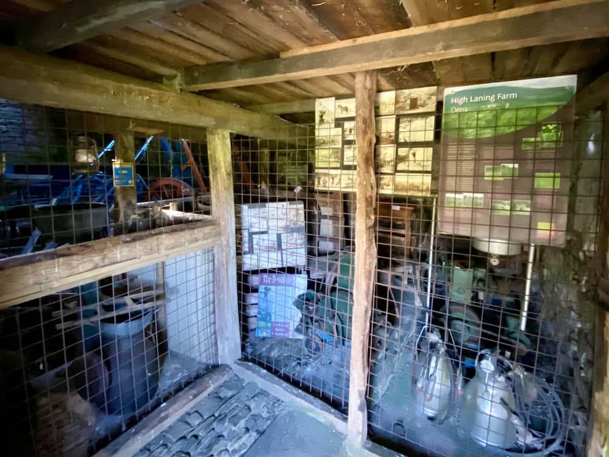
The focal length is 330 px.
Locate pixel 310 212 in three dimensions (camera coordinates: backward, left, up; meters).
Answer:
(-2.92, -0.06, 0.14)

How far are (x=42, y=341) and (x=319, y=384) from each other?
1.64 metres

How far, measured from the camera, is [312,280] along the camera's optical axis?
268 centimetres

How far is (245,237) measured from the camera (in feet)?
8.55

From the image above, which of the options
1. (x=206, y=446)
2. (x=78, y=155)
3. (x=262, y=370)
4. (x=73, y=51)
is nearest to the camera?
(x=73, y=51)

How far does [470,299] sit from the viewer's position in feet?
7.61

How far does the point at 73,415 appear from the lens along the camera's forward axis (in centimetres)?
181

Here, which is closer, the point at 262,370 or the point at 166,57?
the point at 166,57

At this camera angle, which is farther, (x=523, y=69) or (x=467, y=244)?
(x=467, y=244)

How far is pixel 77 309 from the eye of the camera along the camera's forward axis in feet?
5.79

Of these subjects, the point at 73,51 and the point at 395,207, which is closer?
the point at 73,51

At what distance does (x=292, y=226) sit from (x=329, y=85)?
107 cm

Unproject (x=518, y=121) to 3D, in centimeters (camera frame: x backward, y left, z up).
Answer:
(-150, -99, 50)

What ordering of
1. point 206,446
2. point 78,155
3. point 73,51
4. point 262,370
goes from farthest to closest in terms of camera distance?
point 78,155, point 262,370, point 206,446, point 73,51

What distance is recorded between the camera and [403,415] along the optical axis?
2.09 meters

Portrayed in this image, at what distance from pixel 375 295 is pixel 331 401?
2.61 feet

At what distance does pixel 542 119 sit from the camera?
4.73 ft

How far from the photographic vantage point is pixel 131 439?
1.79 metres

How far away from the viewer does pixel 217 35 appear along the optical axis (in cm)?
127

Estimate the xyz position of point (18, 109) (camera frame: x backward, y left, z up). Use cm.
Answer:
(-220, 187, 78)

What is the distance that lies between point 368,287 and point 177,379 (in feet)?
5.11

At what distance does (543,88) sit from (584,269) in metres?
0.98

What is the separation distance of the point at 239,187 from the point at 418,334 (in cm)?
215
